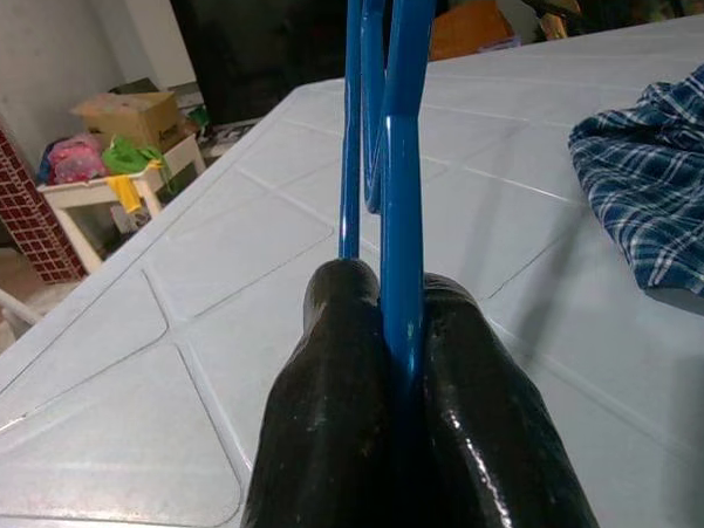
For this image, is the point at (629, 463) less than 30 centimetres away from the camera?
yes
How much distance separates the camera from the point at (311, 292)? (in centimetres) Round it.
9 centimetres
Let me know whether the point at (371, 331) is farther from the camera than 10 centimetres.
no
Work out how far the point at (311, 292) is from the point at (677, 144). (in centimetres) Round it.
30 centimetres
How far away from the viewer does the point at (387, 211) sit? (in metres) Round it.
0.08 metres
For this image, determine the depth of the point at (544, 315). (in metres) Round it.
0.20 metres
